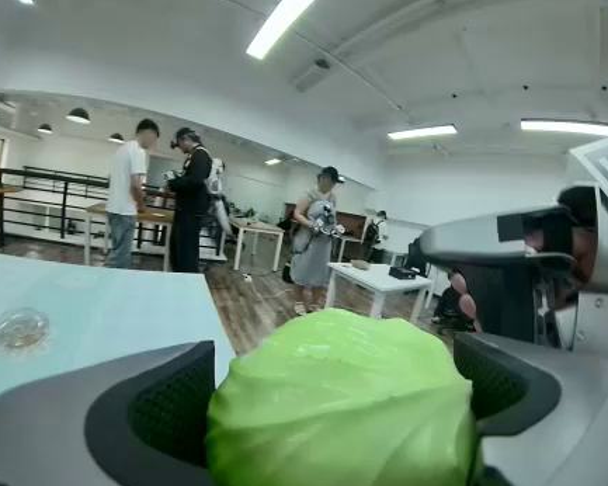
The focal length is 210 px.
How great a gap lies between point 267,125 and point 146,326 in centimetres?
330.3

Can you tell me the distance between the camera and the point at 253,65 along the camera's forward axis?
2689 millimetres

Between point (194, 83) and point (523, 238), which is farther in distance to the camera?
point (194, 83)

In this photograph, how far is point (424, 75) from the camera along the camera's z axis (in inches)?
83.02

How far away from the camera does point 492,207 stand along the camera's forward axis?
286.5cm

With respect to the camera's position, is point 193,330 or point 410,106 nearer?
point 193,330

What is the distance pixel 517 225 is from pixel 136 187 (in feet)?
7.696

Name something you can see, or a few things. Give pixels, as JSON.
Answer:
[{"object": "cabbage", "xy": [336, 438]}]

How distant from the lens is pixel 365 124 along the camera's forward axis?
12.438 feet

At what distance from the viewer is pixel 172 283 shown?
2.391 ft

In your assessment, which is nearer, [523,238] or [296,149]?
[523,238]

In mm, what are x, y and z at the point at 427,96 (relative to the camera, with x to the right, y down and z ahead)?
(1799, -2242, 2480)

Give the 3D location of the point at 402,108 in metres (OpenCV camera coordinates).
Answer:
(1.609, -2.299, 2.993)

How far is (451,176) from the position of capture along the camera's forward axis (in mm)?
3547

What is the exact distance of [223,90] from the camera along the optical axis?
2.669 m

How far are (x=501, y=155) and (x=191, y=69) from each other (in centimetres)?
525.0

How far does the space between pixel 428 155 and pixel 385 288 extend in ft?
13.421

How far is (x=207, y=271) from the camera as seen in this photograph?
9.018 feet
